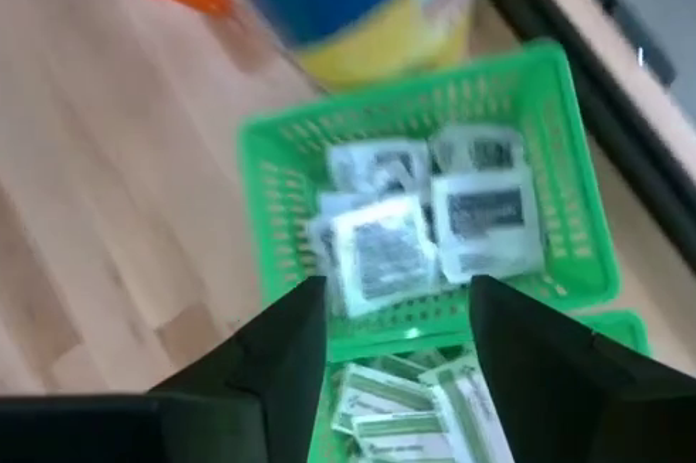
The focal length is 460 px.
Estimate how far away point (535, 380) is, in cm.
7.4
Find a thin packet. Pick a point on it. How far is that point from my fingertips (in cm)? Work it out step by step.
Where the fingertips would meet: at (405, 290), depth ≈ 10.9 cm
Thin packet: at (401, 439), depth ≈ 21.4 cm
Forward = object depth - fingertip depth = 21.4 - 10.9 = 10.5 cm
Right of the fingertips ≈ 0.8 cm
Down from the fingertips ≈ 8.9 cm
Straight-line distance = sqrt(forward^2 + right^2 + down^2) = sqrt(10.5^2 + 0.8^2 + 8.9^2) = 13.8 cm
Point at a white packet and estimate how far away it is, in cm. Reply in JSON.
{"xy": [376, 392], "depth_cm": 22.0}
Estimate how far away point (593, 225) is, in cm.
19.1
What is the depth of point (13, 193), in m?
0.301
